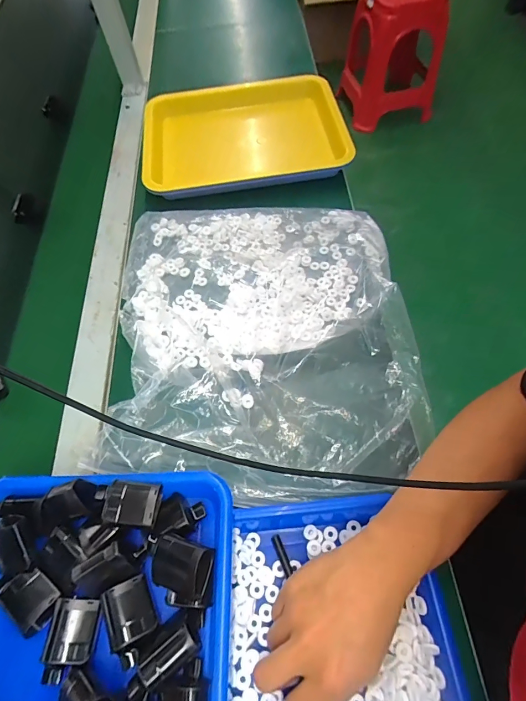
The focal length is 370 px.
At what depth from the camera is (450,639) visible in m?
0.307

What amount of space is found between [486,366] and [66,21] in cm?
204.6

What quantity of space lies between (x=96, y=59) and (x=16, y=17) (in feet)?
3.018

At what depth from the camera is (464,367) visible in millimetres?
1385

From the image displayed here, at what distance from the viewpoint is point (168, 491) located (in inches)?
13.28

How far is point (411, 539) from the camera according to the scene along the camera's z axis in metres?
0.297

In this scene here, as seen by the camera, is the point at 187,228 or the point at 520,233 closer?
the point at 187,228

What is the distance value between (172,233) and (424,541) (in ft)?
1.648

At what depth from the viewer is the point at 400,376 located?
42.5 cm

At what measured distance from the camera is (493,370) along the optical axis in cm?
137.7

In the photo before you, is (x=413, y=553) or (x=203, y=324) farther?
(x=203, y=324)

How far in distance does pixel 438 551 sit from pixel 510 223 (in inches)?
63.01

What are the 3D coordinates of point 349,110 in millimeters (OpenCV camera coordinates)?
(494, -1376, 2120)

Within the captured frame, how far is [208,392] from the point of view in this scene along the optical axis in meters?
0.410

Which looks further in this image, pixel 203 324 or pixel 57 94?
pixel 57 94

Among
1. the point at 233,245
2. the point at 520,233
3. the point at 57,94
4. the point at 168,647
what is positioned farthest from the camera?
the point at 57,94

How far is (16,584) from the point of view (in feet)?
1.047

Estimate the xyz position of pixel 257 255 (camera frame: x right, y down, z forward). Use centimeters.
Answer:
(-0.8, -13.5, 52.4)

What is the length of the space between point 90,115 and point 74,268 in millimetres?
480

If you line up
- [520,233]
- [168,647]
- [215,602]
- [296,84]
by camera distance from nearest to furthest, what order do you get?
[168,647] → [215,602] → [296,84] → [520,233]

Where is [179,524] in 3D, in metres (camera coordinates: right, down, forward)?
(-0.072, 0.150, 0.319)

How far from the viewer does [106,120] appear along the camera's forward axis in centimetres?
76.3

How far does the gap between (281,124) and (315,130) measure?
81mm
